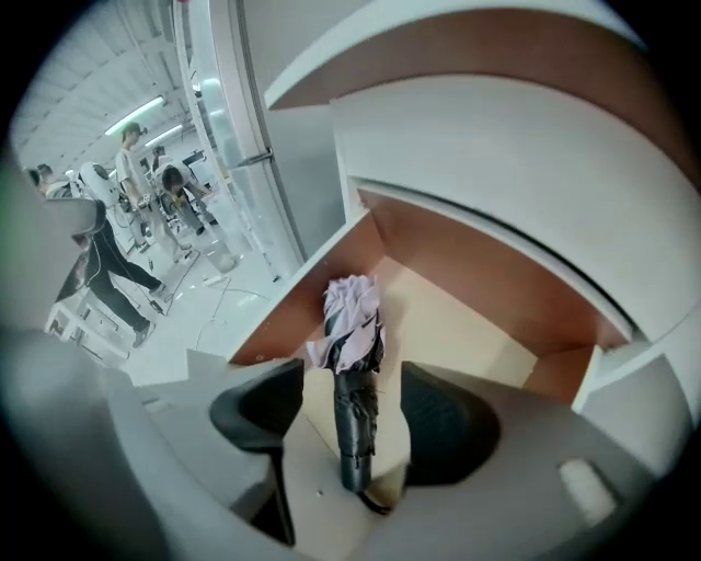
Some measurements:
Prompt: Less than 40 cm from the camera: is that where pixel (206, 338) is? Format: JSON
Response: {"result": false}

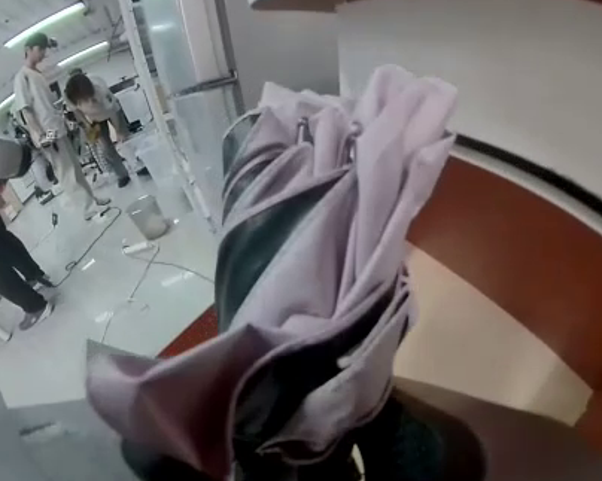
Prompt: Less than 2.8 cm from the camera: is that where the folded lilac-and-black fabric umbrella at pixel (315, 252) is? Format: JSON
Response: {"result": false}

